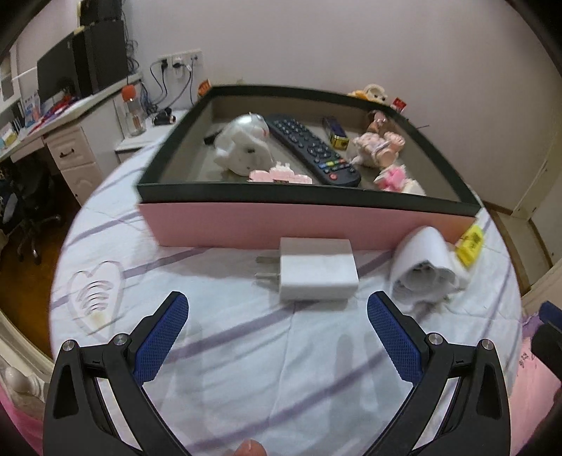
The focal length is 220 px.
**Question:** Estimate the distance from the camera to pixel 437,296.
(A) 7 in
(B) 5 in
(C) 3 in
**Answer:** (B)

**Question:** Tell me the distance from the viewpoint to pixel 237,272.
(A) 6 in
(B) 4 in
**Answer:** (A)

**Question:** how far between pixel 237,272 and pixel 197,158
(A) 6 in
(B) 3 in
**Answer:** (A)

